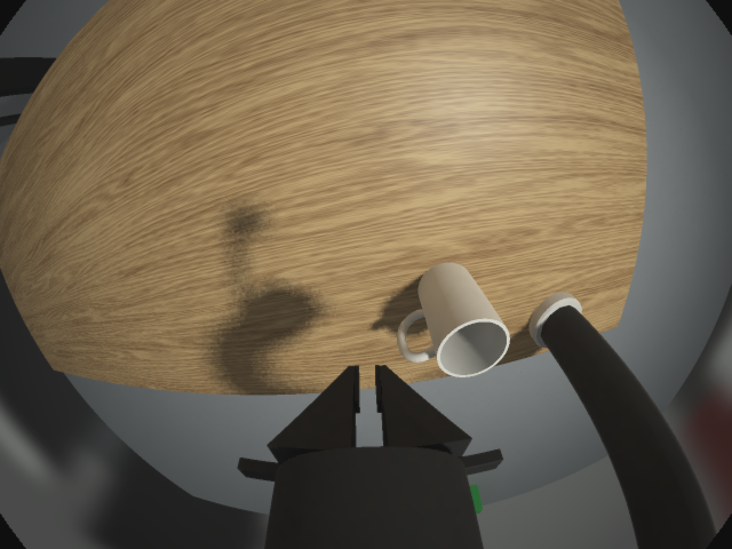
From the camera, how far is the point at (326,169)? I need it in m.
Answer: Somewhere near 0.261 meters.
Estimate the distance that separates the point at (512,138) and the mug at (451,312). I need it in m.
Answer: About 0.199 meters, straight-line.
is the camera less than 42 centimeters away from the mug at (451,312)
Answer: yes
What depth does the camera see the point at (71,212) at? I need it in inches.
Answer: The camera is 10.5 inches from the point at (71,212).
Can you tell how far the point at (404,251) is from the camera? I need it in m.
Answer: Roughly 0.299 meters from the viewpoint.
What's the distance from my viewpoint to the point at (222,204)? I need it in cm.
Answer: It's about 27.6 centimeters away.
